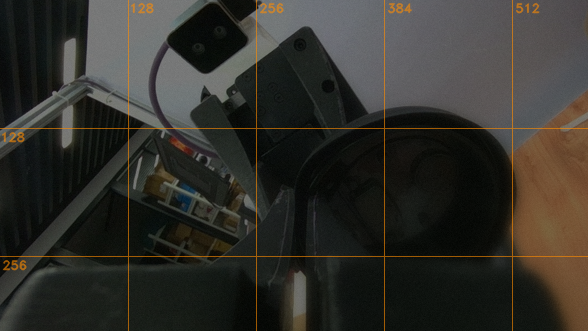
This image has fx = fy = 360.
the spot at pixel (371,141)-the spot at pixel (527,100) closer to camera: the spot at pixel (371,141)
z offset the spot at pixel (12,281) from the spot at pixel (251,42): 127 inches
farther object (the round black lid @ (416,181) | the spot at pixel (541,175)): the spot at pixel (541,175)
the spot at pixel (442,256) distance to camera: 6 inches
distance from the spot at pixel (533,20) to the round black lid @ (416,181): 25 inches
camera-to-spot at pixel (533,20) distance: 24 inches
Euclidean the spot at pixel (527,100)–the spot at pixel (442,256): 27 inches
